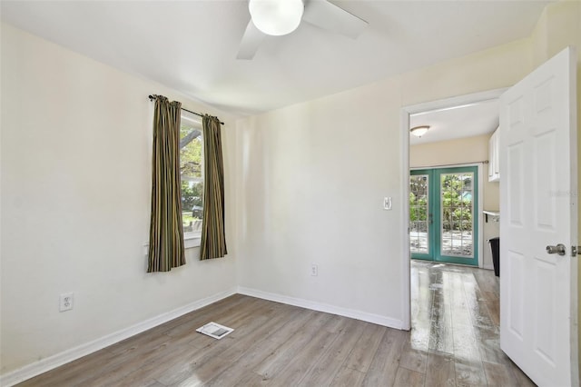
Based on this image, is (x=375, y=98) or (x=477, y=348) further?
(x=375, y=98)

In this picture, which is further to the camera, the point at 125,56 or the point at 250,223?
the point at 250,223

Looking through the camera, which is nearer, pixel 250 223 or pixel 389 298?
pixel 389 298

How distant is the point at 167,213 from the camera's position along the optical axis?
2668mm

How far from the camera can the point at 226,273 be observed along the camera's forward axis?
11.6 feet

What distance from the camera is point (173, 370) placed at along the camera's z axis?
1936 mm

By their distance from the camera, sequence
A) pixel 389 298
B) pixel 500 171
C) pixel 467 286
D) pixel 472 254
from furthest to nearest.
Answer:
pixel 472 254, pixel 467 286, pixel 389 298, pixel 500 171

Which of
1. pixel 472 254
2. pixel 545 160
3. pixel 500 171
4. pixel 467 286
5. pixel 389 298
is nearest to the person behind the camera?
pixel 545 160

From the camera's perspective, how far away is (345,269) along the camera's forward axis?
113 inches

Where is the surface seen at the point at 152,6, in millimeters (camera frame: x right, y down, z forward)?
(-880, -1185, 1659)

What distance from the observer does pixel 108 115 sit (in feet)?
7.69

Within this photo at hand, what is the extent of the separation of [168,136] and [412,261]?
17.0 feet

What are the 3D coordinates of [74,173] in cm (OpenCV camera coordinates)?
(-176, -17, 213)

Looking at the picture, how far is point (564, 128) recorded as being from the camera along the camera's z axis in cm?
146

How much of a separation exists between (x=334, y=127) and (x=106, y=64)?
2.26m

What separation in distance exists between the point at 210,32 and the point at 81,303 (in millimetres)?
2373

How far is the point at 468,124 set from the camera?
13.7 feet

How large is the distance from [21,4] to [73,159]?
40.8 inches

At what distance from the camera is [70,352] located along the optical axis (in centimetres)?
205

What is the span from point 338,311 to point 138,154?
2.65 meters

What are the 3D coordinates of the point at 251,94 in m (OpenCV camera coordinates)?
(-0.44, -1.12, 2.95)

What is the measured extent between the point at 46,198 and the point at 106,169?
48 cm

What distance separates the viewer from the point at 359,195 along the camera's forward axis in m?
2.79
